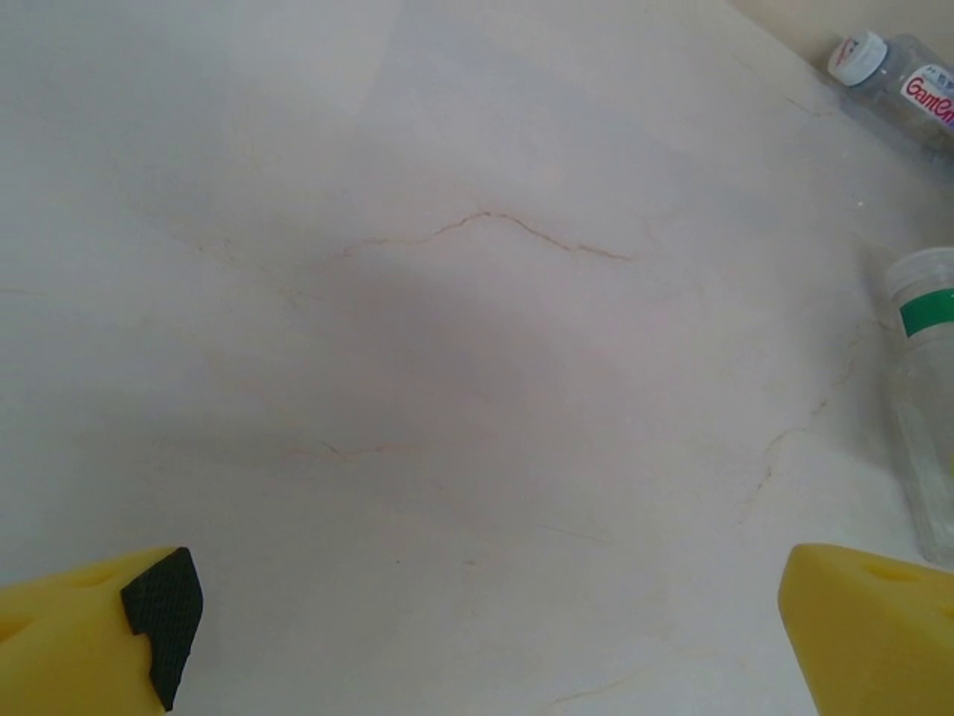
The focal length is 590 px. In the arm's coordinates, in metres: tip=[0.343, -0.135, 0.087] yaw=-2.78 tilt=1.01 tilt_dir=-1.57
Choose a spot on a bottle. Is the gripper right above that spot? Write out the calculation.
Bottle: pixel (918, 279)
Going straight down, the gripper lands at: (353, 606)
Gap right in the image ~ 0.276 m
Gap up in the image ~ 0.161 m
Image right, in the arm's axes = (cos(yaw), sin(yaw)) = (cos(-2.78), sin(-2.78)) = (-0.935, -0.354)
Image up, in the arm's axes = (-sin(yaw), cos(yaw)) = (0.354, -0.935)
Move = gap right * image right + gap up * image up = 0.276 * (-0.935, -0.354) + 0.161 * (0.354, -0.935) = (-0.201, -0.248) m
Goal = tip + move = (0.343, -0.135) + (-0.201, -0.248) = (0.142, -0.383) m
Distance to move = sqrt((-0.201)**2 + (-0.248)**2) = 0.319 m
Lined up (within 0.02 m)? 0.319 >= 0.02, so no
